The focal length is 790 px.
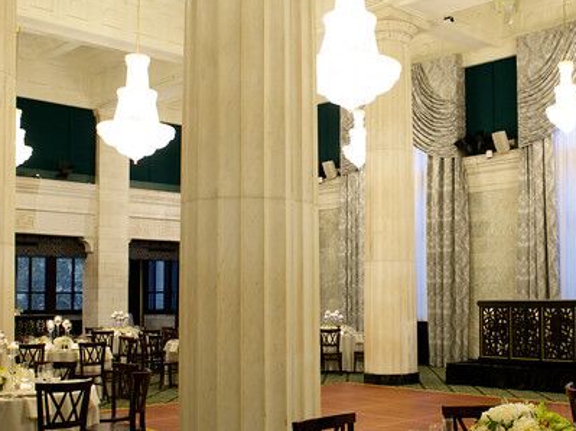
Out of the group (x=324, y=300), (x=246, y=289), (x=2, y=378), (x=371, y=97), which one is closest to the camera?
(x=246, y=289)

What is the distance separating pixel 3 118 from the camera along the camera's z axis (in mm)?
8973

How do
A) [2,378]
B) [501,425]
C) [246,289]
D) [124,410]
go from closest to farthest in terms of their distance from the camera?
1. [501,425]
2. [246,289]
3. [2,378]
4. [124,410]

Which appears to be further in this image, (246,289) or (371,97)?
(371,97)

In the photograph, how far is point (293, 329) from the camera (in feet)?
16.7

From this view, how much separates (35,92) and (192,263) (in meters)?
15.4

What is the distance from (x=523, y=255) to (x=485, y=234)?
1.28 m

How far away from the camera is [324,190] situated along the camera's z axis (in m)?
19.1

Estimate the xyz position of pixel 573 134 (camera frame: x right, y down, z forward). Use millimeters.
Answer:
(5225, -1499, 13985)

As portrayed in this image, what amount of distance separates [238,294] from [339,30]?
11.8 ft

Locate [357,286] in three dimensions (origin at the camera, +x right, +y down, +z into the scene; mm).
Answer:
(1550, 1580, 17503)

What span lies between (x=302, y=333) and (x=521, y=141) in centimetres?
1060

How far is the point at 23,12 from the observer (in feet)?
46.6

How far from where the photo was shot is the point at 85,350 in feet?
40.1

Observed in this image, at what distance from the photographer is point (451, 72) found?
52.6ft

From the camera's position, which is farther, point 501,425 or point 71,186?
point 71,186

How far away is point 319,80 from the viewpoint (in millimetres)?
8156

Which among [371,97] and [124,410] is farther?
[124,410]

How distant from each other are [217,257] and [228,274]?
134mm

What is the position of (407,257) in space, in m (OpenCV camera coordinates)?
(2.06, 0.72, 13.42)

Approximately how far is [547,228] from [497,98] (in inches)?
118

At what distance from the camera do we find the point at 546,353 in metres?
11.9

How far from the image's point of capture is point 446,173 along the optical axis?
51.6 feet
